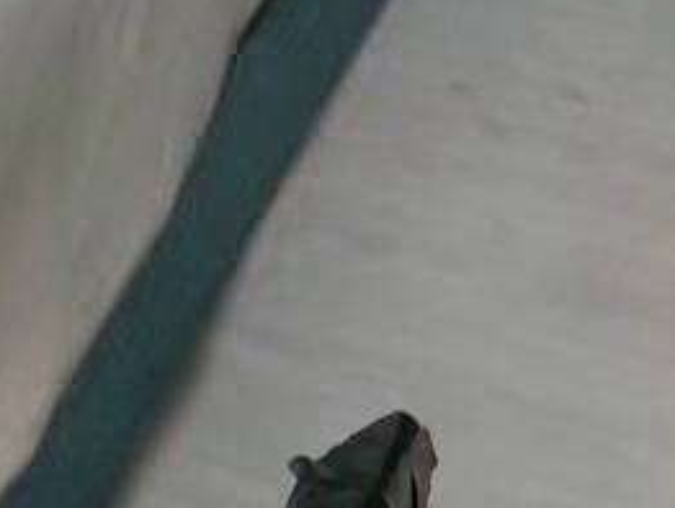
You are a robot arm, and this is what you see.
From the lens, point x=215, y=9 is about 81.7 cm away.
The image puts point x=294, y=212 at a depth of 105.3 cm.
Of point x=6, y=318 and point x=184, y=125, the camera is farther from point x=184, y=125.
For point x=248, y=403 versus point x=112, y=238, closer to the camera is point x=112, y=238.
The z-distance from the camera to point x=284, y=50 is 100.8 cm.
The vector from point x=6, y=318 to point x=284, y=50 has a length of 45.1 cm.
The distance separating point x=112, y=238 and point x=184, y=125 is roughly 11.0 cm.
